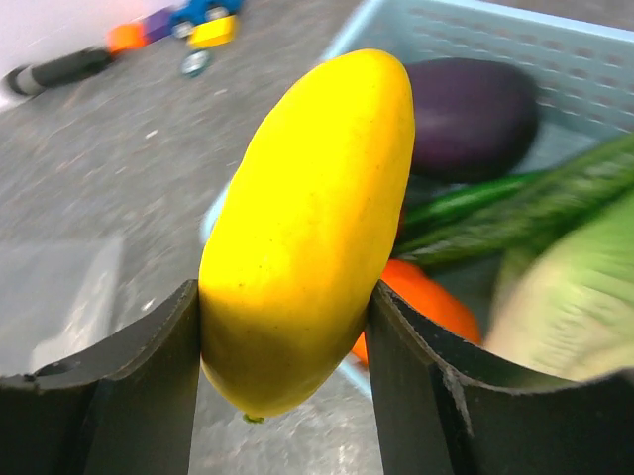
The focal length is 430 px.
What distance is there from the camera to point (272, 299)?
0.111 meters

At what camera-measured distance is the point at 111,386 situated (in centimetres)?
6.3

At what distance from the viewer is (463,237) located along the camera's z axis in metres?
0.245

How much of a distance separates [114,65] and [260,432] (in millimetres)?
513

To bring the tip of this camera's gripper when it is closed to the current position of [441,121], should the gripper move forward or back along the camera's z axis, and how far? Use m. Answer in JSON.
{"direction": "forward", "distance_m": 0.088}

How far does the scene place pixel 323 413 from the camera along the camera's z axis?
291 mm

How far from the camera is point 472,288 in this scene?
0.267 meters

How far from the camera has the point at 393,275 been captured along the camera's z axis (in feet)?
0.743

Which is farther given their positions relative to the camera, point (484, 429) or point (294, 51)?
point (294, 51)

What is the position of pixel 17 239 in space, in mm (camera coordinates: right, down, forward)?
(-386, 3, 525)

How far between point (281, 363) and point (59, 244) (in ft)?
1.537

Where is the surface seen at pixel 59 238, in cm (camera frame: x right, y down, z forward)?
(-30.4, 0.2, 48.6)

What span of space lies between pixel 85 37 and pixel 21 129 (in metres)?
0.178

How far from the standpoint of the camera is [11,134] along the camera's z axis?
0.632 meters

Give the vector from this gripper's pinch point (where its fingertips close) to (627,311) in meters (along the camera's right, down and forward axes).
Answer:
(0.125, 0.010, 0.015)

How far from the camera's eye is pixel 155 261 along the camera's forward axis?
40.6 centimetres

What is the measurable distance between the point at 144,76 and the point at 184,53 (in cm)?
6.5

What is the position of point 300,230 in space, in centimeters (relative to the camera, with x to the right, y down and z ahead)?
(-0.4, -0.2, 11.1)

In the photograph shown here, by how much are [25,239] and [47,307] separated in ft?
0.396

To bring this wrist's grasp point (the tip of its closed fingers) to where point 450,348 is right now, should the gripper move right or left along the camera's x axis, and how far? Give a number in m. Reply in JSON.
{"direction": "right", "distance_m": 0.037}

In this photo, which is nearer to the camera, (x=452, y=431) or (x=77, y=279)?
(x=452, y=431)

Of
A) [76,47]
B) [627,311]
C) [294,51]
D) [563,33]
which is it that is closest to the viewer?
[627,311]

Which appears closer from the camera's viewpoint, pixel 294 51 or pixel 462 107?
pixel 462 107

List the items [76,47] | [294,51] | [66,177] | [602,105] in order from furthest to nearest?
[76,47]
[66,177]
[294,51]
[602,105]

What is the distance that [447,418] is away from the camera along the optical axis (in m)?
0.070

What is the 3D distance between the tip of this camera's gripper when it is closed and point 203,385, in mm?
230

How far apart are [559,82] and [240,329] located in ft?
0.791
